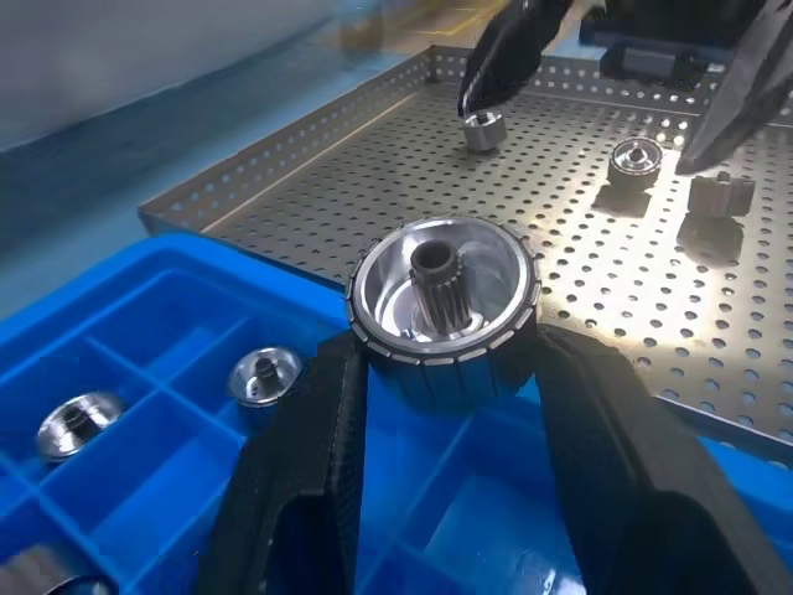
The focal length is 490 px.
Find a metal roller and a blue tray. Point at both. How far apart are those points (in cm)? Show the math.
Metal roller: pixel (444, 291), depth ≈ 9.0 cm
Blue tray: pixel (153, 327), depth ≈ 23.5 cm
Offset in the image plane ≈ 12.8 cm
Depth offset = 23.5 − 9.0 = 14.5 cm
Straight-line distance = √(offset in the image plane² + depth offset²) = √(12.8² + 14.5²) = 19.3 cm
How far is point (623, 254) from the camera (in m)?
0.298
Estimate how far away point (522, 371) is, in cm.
10.0
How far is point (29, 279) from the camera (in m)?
0.328
